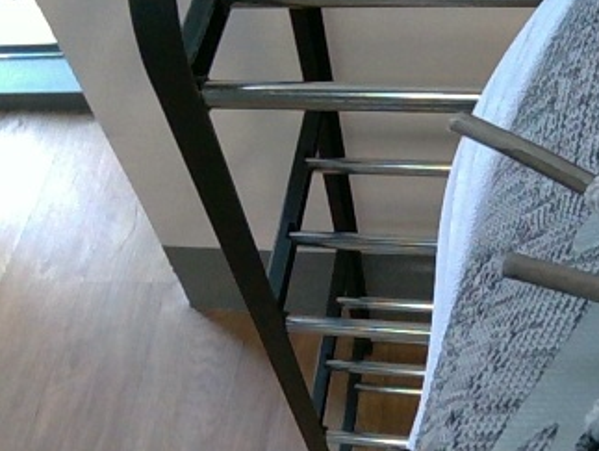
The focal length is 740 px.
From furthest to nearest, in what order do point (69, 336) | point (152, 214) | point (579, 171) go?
point (69, 336)
point (152, 214)
point (579, 171)

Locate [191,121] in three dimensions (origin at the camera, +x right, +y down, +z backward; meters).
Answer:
(-0.038, -0.037, -0.278)

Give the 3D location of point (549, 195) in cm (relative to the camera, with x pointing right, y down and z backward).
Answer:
(3.3, -0.4, -9.8)

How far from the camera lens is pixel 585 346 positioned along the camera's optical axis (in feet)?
0.257

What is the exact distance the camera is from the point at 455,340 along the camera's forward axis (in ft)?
0.318

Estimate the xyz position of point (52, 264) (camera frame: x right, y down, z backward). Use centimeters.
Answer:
(-29.0, 4.8, -89.6)

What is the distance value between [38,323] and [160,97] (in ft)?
2.132

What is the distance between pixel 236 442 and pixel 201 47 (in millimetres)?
512

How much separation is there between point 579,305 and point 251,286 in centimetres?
29.1

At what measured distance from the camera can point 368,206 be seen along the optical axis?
0.612 m

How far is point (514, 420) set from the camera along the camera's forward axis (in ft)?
0.258

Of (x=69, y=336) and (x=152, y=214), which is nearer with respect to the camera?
(x=152, y=214)

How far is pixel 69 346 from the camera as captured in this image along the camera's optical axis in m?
0.822

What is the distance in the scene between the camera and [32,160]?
1.009 m

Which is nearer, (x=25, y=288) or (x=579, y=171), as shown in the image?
(x=579, y=171)

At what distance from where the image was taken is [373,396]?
703 millimetres

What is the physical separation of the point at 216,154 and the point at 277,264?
0.124 m

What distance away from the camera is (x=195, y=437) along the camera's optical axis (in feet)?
2.391

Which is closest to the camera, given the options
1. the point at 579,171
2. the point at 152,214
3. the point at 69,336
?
the point at 579,171

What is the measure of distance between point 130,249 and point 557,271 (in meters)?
0.842

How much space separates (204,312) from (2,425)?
0.240m

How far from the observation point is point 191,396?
0.757 metres
